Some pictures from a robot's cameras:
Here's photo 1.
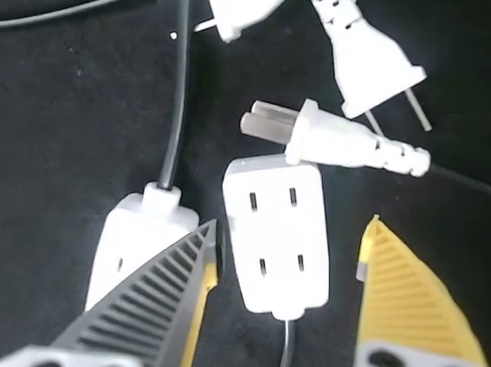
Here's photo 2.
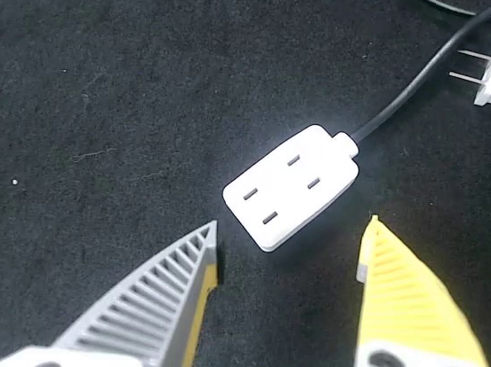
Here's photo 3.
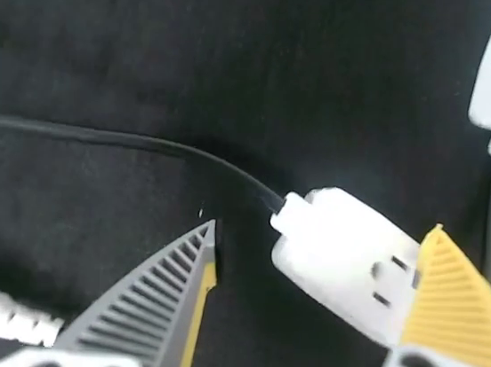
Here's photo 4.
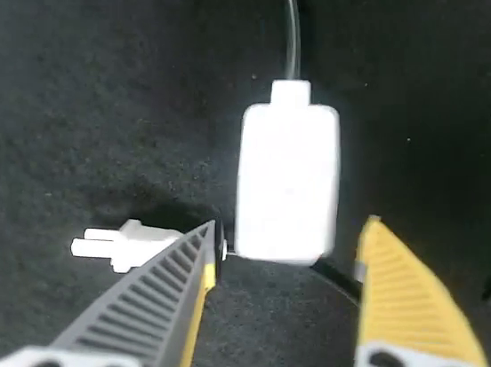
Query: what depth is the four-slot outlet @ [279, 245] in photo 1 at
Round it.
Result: The estimated depth of the four-slot outlet @ [279, 245] in photo 1 from the camera is 5 inches.
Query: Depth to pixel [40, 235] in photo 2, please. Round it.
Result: The z-distance from the camera to pixel [40, 235] in photo 2 is 7 inches.
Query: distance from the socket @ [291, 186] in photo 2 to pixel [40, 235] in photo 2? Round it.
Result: The real-world distance between the socket @ [291, 186] in photo 2 and pixel [40, 235] in photo 2 is approximately 4 inches.
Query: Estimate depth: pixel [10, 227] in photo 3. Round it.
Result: The camera is separated from pixel [10, 227] in photo 3 by 5 inches.
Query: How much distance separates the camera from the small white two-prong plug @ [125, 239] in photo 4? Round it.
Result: The small white two-prong plug @ [125, 239] in photo 4 appears at a camera distance of 5 inches.
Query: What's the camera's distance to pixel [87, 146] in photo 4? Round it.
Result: The camera's distance to pixel [87, 146] in photo 4 comes out to 6 inches.
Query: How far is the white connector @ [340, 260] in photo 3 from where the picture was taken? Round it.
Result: The white connector @ [340, 260] in photo 3 appears at a camera distance of 4 inches.
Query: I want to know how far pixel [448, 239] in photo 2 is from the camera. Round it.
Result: The z-distance from the camera to pixel [448, 239] in photo 2 is 6 inches.
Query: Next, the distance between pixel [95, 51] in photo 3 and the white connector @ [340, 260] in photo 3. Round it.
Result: In the real scene, pixel [95, 51] in photo 3 and the white connector @ [340, 260] in photo 3 are separated by 4 inches, point to point.
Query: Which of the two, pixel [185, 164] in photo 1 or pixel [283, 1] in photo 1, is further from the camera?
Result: Checking pixel [185, 164] in photo 1 against pixel [283, 1] in photo 1, the farther from the camera turns out to be pixel [185, 164] in photo 1.
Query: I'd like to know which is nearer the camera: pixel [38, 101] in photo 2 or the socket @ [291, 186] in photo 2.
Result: Of the two, pixel [38, 101] in photo 2 and the socket @ [291, 186] in photo 2, the one nearest the camera is the socket @ [291, 186] in photo 2.
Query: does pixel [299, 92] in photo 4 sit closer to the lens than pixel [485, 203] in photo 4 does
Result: Yes.
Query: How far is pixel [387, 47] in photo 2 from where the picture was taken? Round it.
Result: The camera is separated from pixel [387, 47] in photo 2 by 7 inches.
